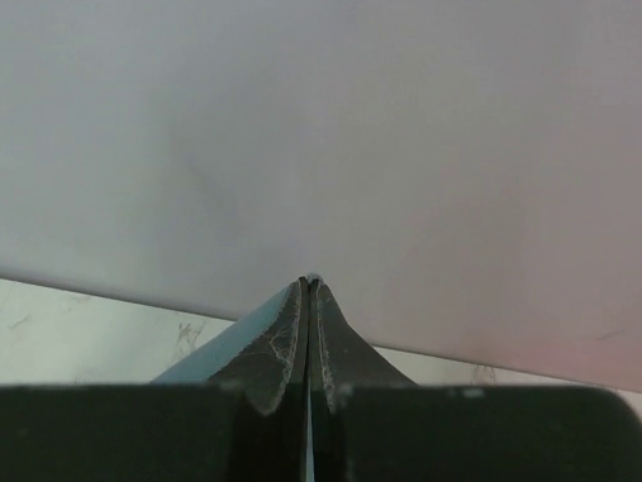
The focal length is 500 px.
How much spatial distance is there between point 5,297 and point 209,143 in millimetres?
209

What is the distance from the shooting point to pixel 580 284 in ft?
0.809

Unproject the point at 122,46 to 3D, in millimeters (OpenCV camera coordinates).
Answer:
(-62, -61, 151)

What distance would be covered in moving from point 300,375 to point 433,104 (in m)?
0.108

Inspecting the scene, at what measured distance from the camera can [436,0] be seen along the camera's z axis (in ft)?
0.421

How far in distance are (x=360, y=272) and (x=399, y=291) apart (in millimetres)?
29

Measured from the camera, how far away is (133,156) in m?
0.198

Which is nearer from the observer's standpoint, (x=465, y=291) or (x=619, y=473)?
(x=619, y=473)

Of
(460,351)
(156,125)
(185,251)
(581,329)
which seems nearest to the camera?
(156,125)

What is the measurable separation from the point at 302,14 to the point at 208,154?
0.074 meters

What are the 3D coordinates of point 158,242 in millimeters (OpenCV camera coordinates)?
(-85, 1, 257)

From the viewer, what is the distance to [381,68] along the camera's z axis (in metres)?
0.149

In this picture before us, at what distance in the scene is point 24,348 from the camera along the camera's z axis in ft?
0.968

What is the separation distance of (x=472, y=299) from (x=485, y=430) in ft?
0.821

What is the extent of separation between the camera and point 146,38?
0.486 feet

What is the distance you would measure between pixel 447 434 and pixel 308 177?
0.561ft

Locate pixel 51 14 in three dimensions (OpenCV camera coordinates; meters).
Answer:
(-0.081, -0.068, 0.144)

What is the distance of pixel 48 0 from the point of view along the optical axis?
140mm

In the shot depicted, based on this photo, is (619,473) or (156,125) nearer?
(619,473)

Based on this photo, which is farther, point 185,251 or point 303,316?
point 185,251

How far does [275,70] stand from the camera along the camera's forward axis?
0.503 ft

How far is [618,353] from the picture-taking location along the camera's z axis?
0.317 meters

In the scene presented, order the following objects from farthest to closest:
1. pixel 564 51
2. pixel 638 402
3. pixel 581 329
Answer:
1. pixel 638 402
2. pixel 581 329
3. pixel 564 51
